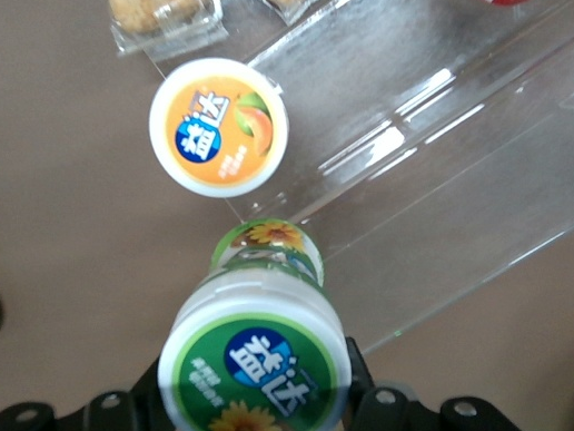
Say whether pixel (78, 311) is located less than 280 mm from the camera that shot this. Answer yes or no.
no
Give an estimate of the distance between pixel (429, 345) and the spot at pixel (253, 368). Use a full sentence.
Measured point to point, pixel (429, 345) and the spot at pixel (253, 368) are 306 mm apart.
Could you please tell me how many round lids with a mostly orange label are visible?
Just one
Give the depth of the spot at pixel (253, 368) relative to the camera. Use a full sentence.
Looking through the camera, the spot at pixel (253, 368) is about 117 mm away.
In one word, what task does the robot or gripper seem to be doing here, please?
Stocking
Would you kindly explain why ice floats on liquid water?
Ice floats because water expands as it freezes, making ice less dense than liquid water.
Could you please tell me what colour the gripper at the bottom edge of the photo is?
Black
